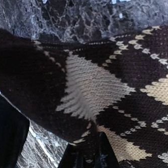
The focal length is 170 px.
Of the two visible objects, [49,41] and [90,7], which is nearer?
[90,7]

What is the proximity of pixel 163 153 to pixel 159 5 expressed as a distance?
65mm

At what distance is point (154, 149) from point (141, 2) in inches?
2.60

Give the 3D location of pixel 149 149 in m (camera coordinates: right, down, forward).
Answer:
(0.030, 0.031, 0.072)

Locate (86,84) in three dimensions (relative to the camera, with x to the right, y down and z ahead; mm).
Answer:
(1, 0, 72)

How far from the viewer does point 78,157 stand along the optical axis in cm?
6.2

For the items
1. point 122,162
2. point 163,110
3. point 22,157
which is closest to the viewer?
point 163,110

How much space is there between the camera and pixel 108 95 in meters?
0.075

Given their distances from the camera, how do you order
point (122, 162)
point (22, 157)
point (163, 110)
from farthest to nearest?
point (22, 157), point (122, 162), point (163, 110)

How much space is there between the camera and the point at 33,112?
0.057 meters

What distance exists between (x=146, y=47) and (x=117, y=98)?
0.082 ft

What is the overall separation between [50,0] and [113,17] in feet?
0.135

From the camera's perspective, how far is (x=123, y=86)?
0.070 metres

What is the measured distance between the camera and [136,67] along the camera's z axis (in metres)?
0.064

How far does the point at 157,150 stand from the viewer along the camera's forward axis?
0.070m

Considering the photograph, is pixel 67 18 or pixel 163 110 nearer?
pixel 163 110

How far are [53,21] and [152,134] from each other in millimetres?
80

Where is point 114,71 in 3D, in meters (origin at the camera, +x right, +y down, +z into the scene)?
(0.012, -0.005, 0.070)

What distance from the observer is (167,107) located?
0.200 feet

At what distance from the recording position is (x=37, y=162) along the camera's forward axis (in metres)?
0.162

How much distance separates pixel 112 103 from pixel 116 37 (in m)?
0.028

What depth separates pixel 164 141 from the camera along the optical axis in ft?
0.218
